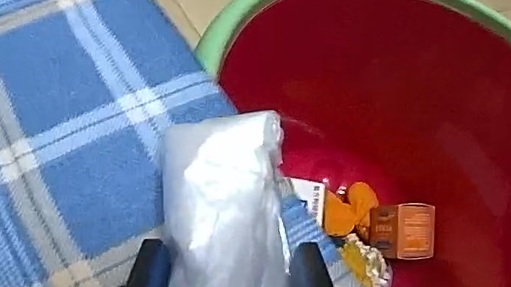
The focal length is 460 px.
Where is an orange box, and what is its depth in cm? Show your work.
Location: (405, 231)
Edges: (401, 203), (401, 260)
Size in pixels = 260 - 203 = 57 px
Actual size ≈ 5.0 cm
Distance = focal length · actual size / size in pixels = 460 · 5.0 / 57 = 40.4 cm
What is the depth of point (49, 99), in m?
0.15
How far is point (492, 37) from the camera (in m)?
0.27
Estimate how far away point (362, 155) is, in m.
0.43
